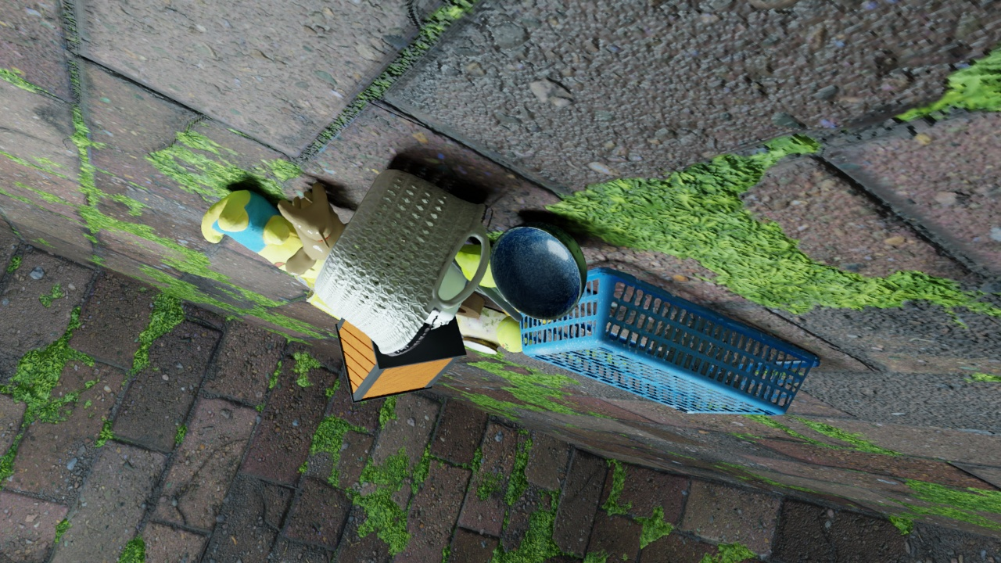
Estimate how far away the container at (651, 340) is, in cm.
99.1
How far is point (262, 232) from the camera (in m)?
1.026
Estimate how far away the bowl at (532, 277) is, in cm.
80.6
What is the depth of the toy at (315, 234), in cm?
93.1
